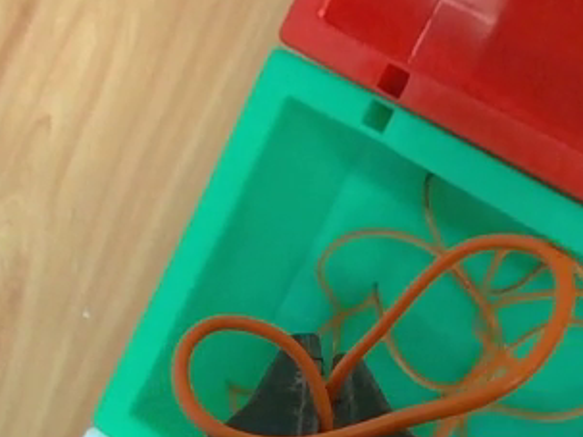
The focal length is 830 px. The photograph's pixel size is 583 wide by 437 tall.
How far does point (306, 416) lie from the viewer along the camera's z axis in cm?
10.6

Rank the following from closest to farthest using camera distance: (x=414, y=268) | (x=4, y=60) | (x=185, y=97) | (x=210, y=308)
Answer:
1. (x=210, y=308)
2. (x=414, y=268)
3. (x=185, y=97)
4. (x=4, y=60)

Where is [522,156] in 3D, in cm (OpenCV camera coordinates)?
(5.5, -1.4, 19.6)

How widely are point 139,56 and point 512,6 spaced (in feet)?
0.47

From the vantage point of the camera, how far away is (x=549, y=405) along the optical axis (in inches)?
10.42

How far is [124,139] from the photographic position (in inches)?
13.01

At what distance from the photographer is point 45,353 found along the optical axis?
0.34m

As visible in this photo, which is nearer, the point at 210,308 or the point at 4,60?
the point at 210,308

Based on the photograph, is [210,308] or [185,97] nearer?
[210,308]

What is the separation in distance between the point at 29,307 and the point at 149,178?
3.03 inches

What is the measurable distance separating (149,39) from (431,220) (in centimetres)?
13.2

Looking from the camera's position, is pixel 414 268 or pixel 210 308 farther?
pixel 414 268

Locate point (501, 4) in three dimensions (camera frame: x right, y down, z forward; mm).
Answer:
(69, -70, 273)

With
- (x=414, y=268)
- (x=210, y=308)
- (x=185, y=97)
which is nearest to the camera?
(x=210, y=308)

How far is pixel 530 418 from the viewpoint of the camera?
267mm

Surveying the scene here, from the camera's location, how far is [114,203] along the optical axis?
332 millimetres

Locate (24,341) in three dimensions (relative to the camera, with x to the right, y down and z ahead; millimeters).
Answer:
(-110, 51, 347)

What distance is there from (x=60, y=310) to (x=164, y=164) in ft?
0.25

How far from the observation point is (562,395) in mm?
263

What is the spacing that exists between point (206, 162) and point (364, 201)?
65 mm

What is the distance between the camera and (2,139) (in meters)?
0.35

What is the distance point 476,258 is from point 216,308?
3.48 inches

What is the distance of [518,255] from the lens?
26.7 centimetres
